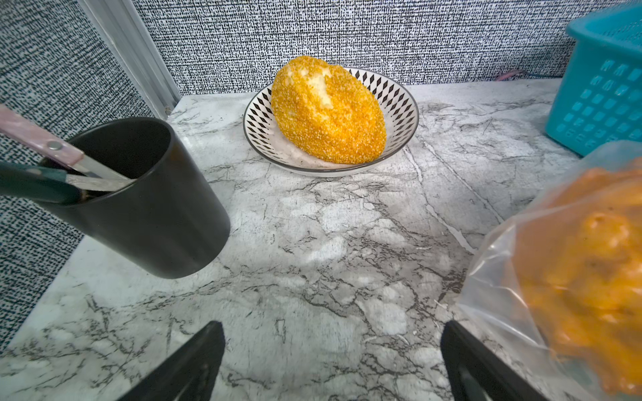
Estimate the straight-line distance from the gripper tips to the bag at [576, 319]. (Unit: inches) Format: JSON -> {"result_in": 4.7}
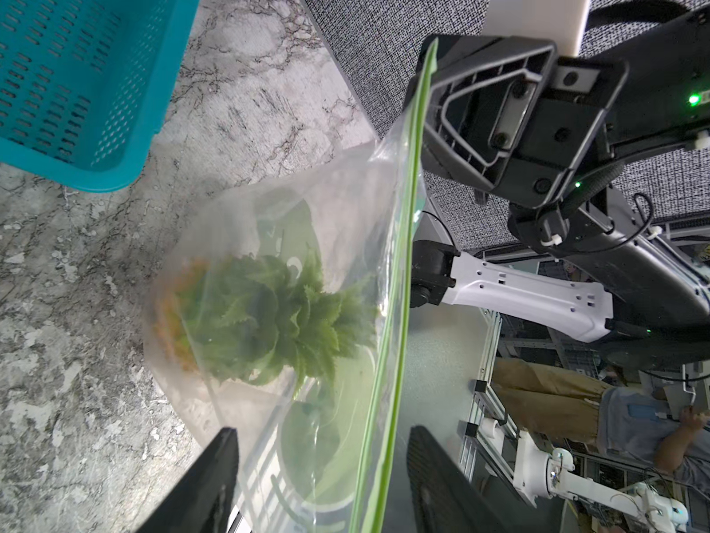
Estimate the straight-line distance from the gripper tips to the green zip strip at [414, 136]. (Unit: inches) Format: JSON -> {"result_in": 4.2}
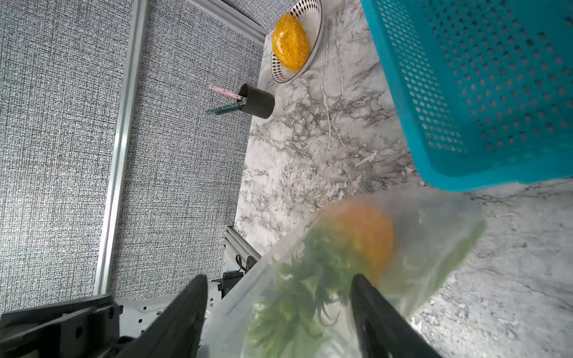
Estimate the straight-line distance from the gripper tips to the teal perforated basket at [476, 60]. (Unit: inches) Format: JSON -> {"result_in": 14.2}
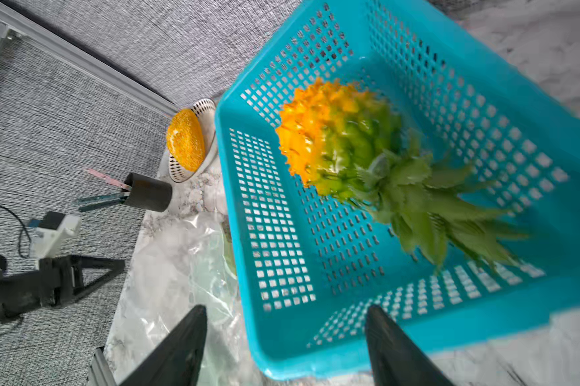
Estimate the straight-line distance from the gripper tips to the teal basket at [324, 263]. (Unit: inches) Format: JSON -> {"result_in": 8.3}
